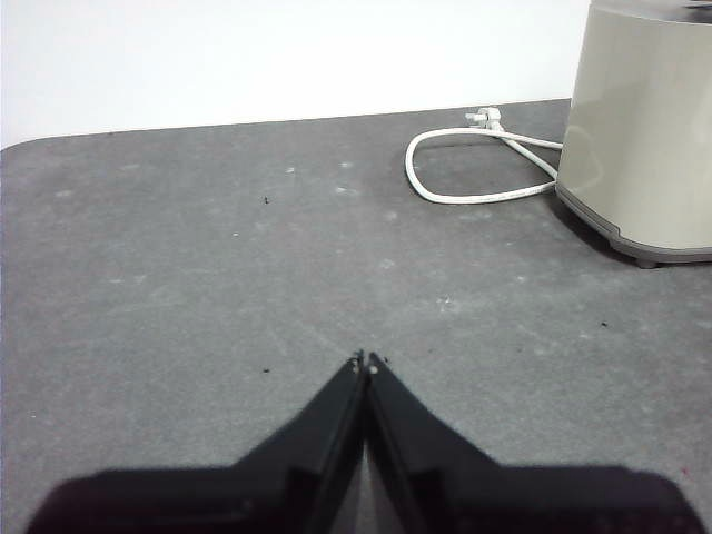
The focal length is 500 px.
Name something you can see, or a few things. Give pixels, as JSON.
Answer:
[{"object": "cord", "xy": [468, 167]}]

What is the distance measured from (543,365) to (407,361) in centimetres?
8.0

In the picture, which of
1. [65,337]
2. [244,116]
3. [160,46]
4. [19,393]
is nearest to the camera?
[19,393]

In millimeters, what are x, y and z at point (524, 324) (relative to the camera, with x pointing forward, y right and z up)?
(335, 106, -38)

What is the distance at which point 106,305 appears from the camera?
1.195ft

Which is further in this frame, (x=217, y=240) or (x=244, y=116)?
(x=244, y=116)

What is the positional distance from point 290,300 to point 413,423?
280 millimetres

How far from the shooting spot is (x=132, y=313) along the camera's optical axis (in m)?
0.356

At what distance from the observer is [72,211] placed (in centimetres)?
49.7

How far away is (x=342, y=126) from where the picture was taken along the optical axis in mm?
713

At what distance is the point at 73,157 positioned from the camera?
0.629 metres

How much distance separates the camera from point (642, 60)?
0.330m

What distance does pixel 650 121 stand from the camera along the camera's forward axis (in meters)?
0.335

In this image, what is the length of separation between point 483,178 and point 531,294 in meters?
0.212

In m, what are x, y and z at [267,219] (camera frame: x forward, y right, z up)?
(0.475, -0.091, 0.045)

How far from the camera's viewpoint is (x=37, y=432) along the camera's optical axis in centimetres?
27.1

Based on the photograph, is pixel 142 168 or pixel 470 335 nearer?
pixel 470 335

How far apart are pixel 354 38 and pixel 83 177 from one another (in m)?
0.394
